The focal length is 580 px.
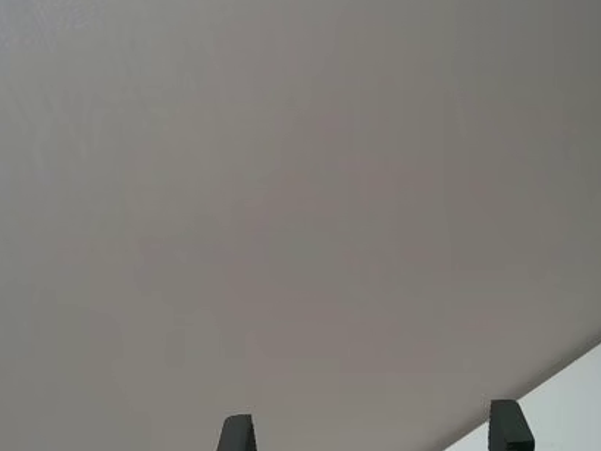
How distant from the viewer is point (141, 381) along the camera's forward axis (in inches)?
13.31

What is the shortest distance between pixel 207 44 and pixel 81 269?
137 mm

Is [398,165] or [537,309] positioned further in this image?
[537,309]

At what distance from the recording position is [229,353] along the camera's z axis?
36.0cm

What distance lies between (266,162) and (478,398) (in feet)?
0.915

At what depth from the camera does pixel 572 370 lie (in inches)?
16.51

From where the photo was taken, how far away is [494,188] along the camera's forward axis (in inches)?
17.14

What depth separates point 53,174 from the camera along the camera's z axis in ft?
0.971

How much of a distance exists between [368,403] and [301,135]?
0.663 ft

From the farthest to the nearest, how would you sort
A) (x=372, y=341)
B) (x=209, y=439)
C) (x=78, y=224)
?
(x=372, y=341)
(x=209, y=439)
(x=78, y=224)

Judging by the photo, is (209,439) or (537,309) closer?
(209,439)

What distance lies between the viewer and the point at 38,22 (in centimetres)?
28.1

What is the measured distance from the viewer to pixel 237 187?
340 millimetres

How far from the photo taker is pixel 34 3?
0.279 metres

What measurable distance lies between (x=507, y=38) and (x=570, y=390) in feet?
0.847

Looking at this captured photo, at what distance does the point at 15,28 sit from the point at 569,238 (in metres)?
0.437

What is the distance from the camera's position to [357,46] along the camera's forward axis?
0.357 meters

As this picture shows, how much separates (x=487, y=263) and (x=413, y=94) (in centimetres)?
15.2

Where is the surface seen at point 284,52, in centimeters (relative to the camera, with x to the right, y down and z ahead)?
(-0.9, -10.0, 33.7)

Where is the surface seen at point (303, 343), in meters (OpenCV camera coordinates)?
(0.002, 0.078, 0.383)

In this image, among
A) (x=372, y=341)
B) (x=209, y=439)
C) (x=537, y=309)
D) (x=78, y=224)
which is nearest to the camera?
(x=78, y=224)

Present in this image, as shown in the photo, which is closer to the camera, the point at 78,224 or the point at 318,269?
the point at 78,224

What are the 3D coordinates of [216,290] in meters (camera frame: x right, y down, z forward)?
(-0.049, 0.039, 0.347)
